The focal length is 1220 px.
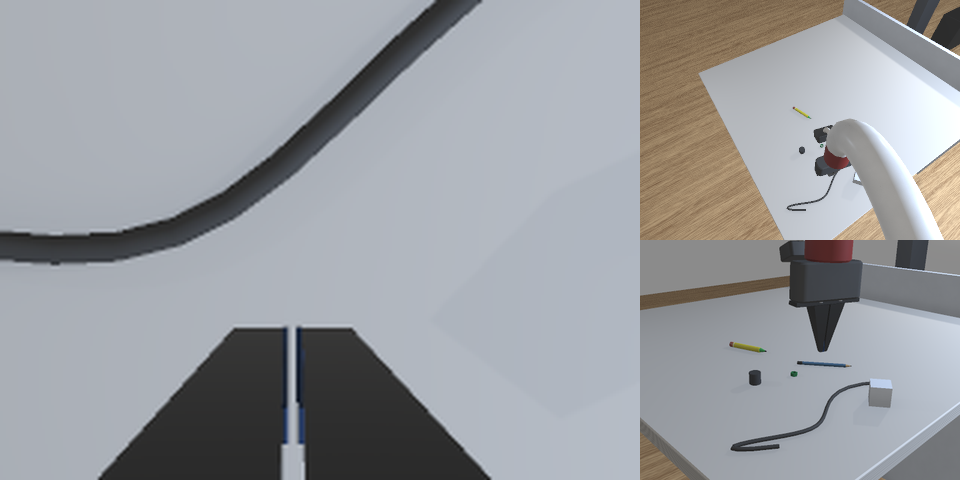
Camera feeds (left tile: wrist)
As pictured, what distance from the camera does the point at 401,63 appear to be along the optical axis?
0.772 feet

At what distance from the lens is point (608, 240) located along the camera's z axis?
25.7 cm

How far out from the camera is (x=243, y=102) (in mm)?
245

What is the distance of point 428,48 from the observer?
0.788 feet

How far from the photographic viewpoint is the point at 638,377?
0.270 m
